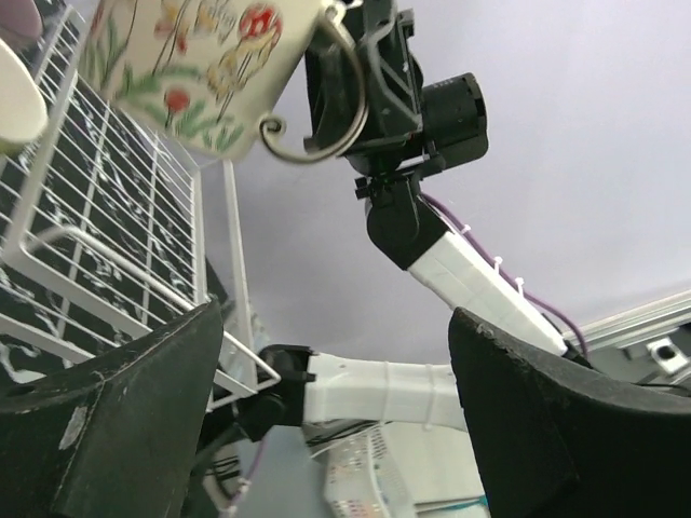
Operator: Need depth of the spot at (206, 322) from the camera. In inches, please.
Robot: Close to 5.3 in.
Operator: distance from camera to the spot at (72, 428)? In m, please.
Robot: About 0.068 m from the camera.
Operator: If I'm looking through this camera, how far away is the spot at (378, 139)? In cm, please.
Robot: Maybe 26.6 cm.
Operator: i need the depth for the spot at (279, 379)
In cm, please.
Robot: Approximately 43.1 cm.
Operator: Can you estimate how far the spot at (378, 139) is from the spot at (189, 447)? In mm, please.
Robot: 207 mm or so.
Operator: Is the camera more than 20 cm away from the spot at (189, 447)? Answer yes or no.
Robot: no
